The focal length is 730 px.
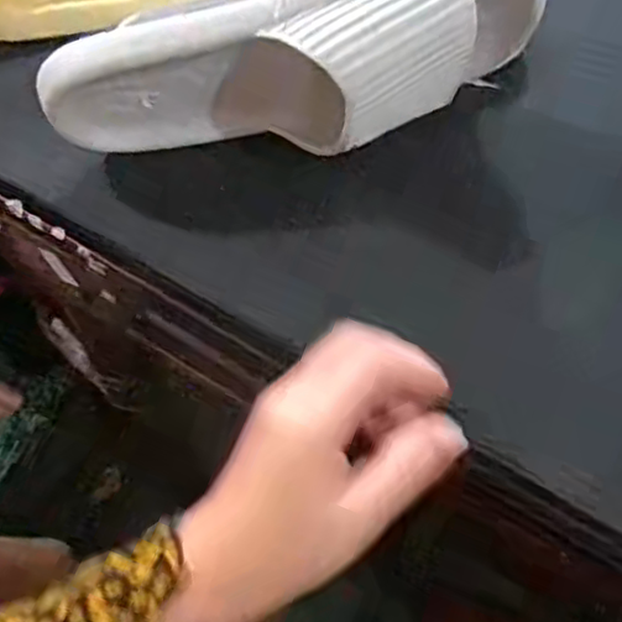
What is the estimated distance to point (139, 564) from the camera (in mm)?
290

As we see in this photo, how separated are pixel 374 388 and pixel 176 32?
0.21 meters

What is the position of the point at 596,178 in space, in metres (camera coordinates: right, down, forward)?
(0.239, -0.111, 0.600)

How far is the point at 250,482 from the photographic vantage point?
11.40 inches

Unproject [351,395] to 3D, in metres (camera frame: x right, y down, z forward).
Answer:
(0.017, 0.034, 0.296)

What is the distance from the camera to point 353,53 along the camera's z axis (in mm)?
346

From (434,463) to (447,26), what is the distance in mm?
212

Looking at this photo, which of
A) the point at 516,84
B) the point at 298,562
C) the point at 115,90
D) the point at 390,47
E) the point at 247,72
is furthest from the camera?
the point at 516,84

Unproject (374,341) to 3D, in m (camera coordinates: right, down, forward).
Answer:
(0.027, 0.013, 0.314)

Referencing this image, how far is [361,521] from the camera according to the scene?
28.8 centimetres

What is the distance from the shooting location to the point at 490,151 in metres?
0.63

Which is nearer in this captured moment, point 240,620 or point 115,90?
point 240,620

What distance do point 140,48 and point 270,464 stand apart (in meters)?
0.22

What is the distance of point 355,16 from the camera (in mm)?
352

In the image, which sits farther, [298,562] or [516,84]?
[516,84]

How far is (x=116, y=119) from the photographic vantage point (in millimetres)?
406

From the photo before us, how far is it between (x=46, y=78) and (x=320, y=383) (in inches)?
8.73

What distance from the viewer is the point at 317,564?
0.29 metres

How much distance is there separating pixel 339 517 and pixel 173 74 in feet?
0.83

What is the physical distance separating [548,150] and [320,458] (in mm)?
426

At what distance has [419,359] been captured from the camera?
1.022ft

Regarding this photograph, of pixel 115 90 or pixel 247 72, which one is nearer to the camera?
pixel 115 90

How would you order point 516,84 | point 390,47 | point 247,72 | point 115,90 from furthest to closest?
point 516,84 > point 247,72 > point 115,90 > point 390,47
